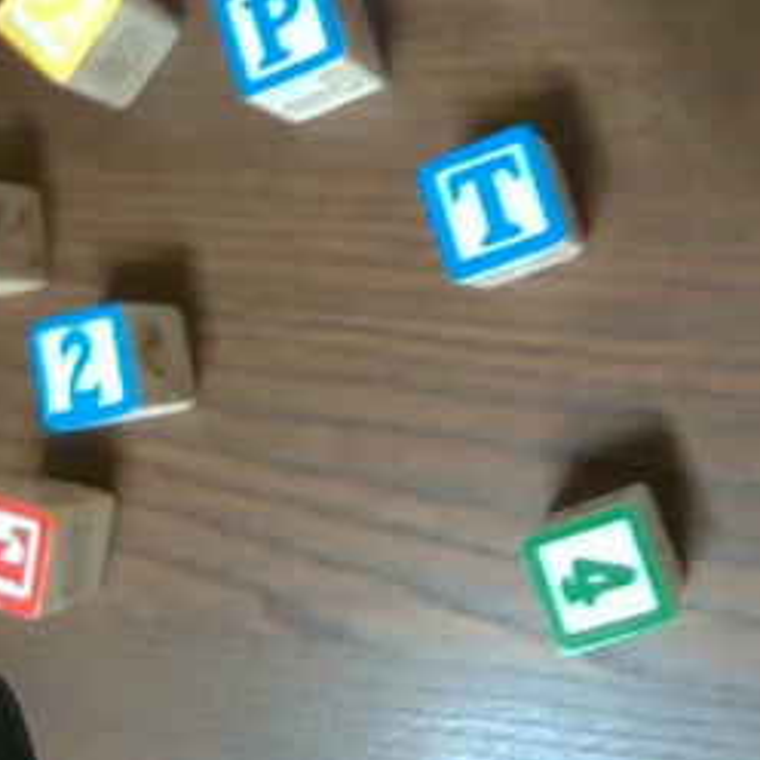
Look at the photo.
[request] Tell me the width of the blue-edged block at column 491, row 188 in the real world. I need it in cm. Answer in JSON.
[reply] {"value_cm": 3.2}
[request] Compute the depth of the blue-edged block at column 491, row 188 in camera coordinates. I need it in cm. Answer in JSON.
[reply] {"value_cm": 23.8}
